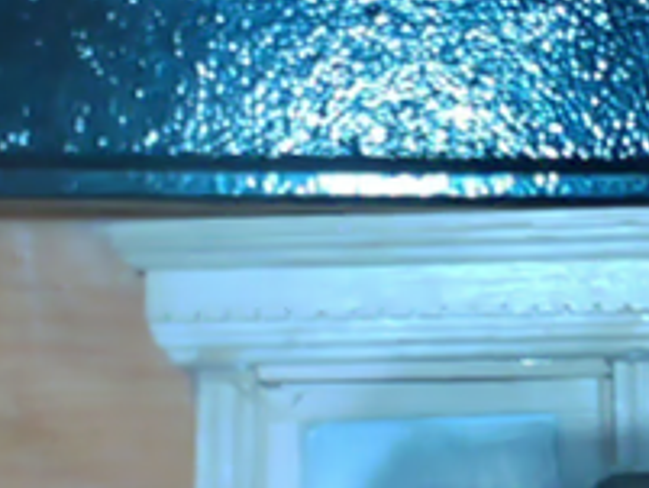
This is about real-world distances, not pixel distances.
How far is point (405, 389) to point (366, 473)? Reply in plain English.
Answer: Measured in 3D, the distance from point (405, 389) to point (366, 473) is 1.4cm.
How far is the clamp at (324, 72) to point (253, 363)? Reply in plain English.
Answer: Measured in 3D, the distance from the clamp at (324, 72) to point (253, 363) is 4.8cm.
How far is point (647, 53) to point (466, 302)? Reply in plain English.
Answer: Measured in 3D, the distance from point (647, 53) to point (466, 302) is 5.2cm.
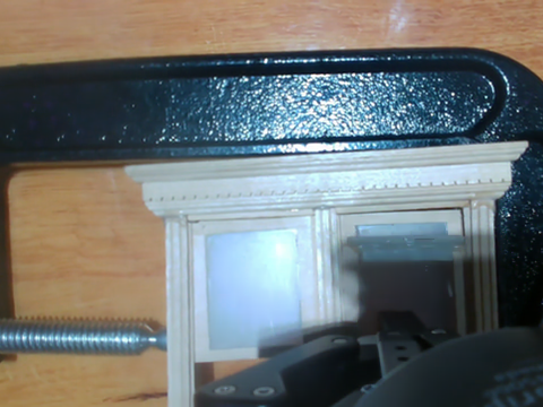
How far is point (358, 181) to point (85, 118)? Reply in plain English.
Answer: Measured in 3D, the distance from point (358, 181) to point (85, 118) is 12.5cm.
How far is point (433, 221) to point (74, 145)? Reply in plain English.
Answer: Measured in 3D, the distance from point (433, 221) to point (74, 145) is 16.3cm.
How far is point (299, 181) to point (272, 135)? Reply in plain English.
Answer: Measured in 3D, the distance from point (299, 181) to point (272, 135) is 2.9cm.
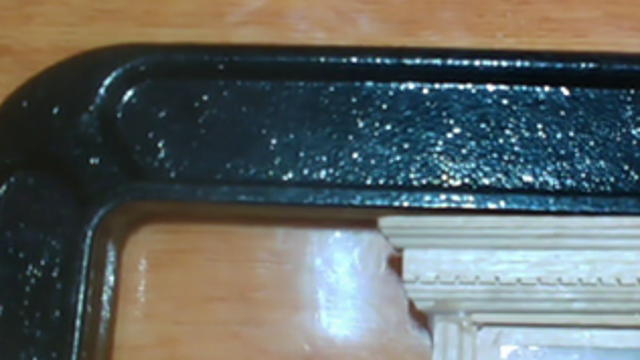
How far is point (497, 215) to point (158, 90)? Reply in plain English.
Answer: Measured in 3D, the distance from point (497, 215) to point (158, 90) is 9.7cm.
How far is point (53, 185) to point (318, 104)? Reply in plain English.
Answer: Measured in 3D, the distance from point (53, 185) to point (318, 104) is 7.0cm.
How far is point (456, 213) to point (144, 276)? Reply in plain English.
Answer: Measured in 3D, the distance from point (456, 213) to point (144, 276) is 8.5cm.
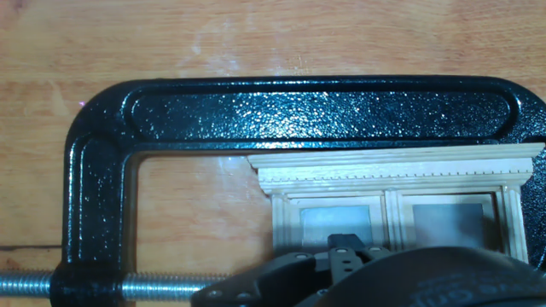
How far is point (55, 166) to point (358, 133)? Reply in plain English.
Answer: Measured in 3D, the distance from point (55, 166) to point (358, 133) is 18.8cm.
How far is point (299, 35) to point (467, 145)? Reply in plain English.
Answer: Measured in 3D, the distance from point (299, 35) to point (467, 145) is 12.1cm.
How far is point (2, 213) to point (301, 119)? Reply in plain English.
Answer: Measured in 3D, the distance from point (2, 213) to point (301, 119) is 19.3cm.
